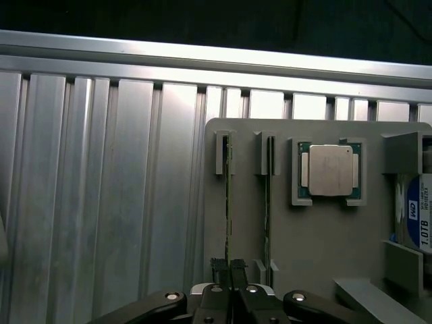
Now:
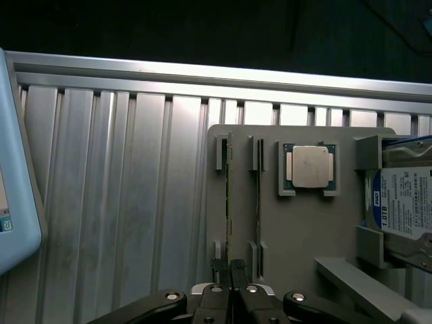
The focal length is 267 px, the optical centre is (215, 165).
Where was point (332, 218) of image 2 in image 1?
[355, 231]
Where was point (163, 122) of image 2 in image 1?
[151, 115]
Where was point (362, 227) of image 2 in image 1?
[392, 243]
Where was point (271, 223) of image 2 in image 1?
[281, 238]
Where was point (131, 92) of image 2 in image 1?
[112, 79]
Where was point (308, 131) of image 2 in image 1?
[328, 127]
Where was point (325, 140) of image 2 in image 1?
[349, 137]
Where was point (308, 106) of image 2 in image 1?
[327, 96]
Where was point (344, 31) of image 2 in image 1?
[350, 19]
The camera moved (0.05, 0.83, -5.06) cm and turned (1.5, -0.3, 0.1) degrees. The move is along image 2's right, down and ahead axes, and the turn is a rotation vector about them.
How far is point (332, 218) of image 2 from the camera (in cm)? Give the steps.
Match in image 1: (355, 231)
Lens distortion: small
With the camera's turn undone = (355, 231) rotated by (-1.5, 0.3, -0.1) degrees = (358, 238)
Parallax in x = 358 − 332 = 26 px
Pixels from centre = 358 − 215 = 143 px
Depth = (focal length × move right − pixels from centre × move ahead) / parallax = (267 × 0.05 − 143 × (-5.06)) / 26 = (13.35 − (-723.58)) / 26 = 736.93 / 26 = 28.3 cm
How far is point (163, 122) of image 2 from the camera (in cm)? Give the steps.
Match in image 1: (151, 115)
Lens distortion: small
With the camera's turn undone = (151, 115) rotated by (-1.5, 0.3, -0.1) degrees = (153, 122)
Parallax in x = 153 − 163 = -10 px
Pixels from centre = 153 − 215 = -62 px
Depth = (focal length × move right − pixels from centre × move ahead) / parallax = (267 × 0.05 − (-62) × (-5.06)) / (-10) = (13.35 − 313.72) / (-10) = -300.37 / (-10) = 30.0 cm
